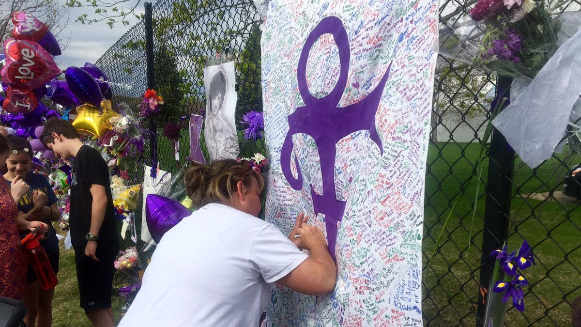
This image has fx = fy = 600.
(1) the spot at pixel <324, 267> vs the purple heart balloon at <162, 214>, which is further away
Solution: the purple heart balloon at <162, 214>
(2) is the spot at pixel <555, 1> behind the spot at pixel <345, 14> depth-wise
Return a boolean.
Solution: false
(3) Given the spot at pixel <157, 143> and the bouquet of flowers at <507, 283>, return the one closer to the camera.
Solution: the bouquet of flowers at <507, 283>
